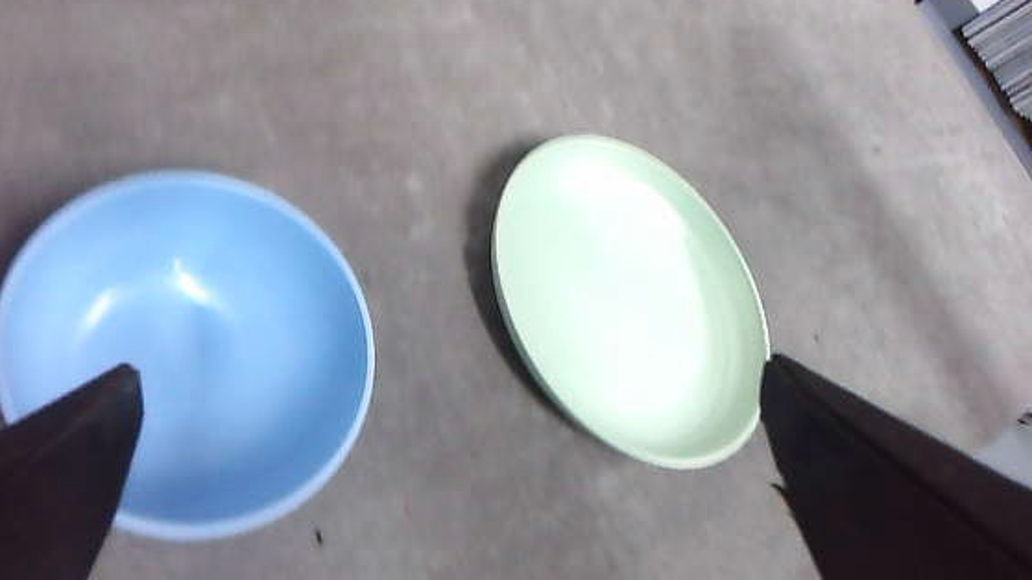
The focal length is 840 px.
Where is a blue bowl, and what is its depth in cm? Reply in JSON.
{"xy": [189, 277], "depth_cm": 36.3}
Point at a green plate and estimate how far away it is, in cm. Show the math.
Pixel: (623, 281)
Edges: (542, 147), (719, 458)
Span in the image = sqrt((719 - 542)**2 + (458 - 147)**2) = 358 px
Real span ~ 19.9 cm
Distance = focal length * real span / span in the image = 840 * 19.9 / 358 = 46.7 cm
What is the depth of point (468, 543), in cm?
38.3
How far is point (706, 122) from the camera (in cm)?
64.6
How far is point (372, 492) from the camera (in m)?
0.372
